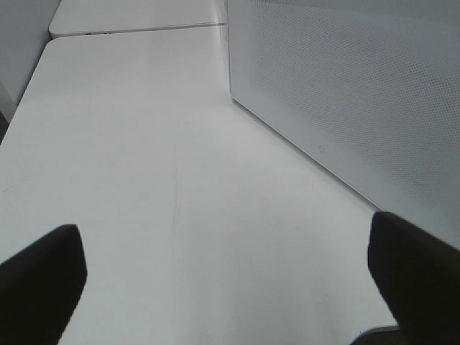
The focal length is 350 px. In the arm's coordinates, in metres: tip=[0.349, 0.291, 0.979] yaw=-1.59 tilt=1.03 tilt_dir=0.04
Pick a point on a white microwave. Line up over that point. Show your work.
White microwave: pixel (355, 78)
Spot straight below the gripper: below the picture
Error right in the picture: about 0.114 m
Error up in the picture: about 0.219 m
Picture right, in the arm's axes = (cos(yaw), sin(yaw)) = (cos(-1.59), sin(-1.59)) = (-0.019, -1.000)
Picture up, in the arm's axes = (-sin(yaw), cos(yaw)) = (1.000, -0.019)
Move = error right * picture right + error up * picture up = 0.114 * (-0.019, -1.000) + 0.219 * (1.000, -0.019) = (0.217, -0.118) m
New position = tip + move = (0.349, 0.291) + (0.217, -0.118) = (0.566, 0.173) m
Distance to move = sqrt(0.217^2 + (-0.118)^2) = 0.247 m
Already lined up (within 0.02 m)? 0.247 >= 0.02, so no
